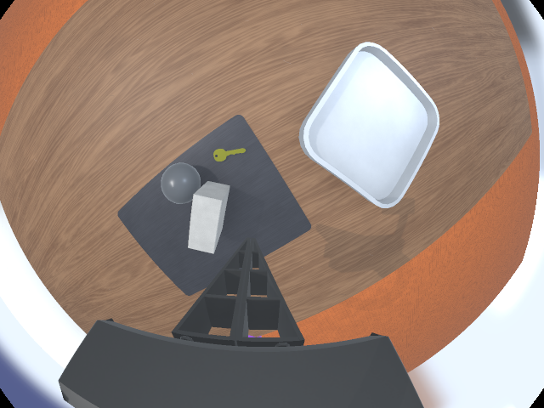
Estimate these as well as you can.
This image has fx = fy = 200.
Operator: Quick one: depth of the surface at (363, 218)? Give it in cm.
Robot: 34
Operator: How far is the key @ (224, 154) from where the picture was taken? Give it in cm.
Robot: 28
Operator: So how far away from us is the surface at (199, 170) in this picture? Give it in cm.
Robot: 29
Operator: what's the real distance the ball @ (180, 183) to the tray @ (371, 126)
Give it in cm.
Robot: 29
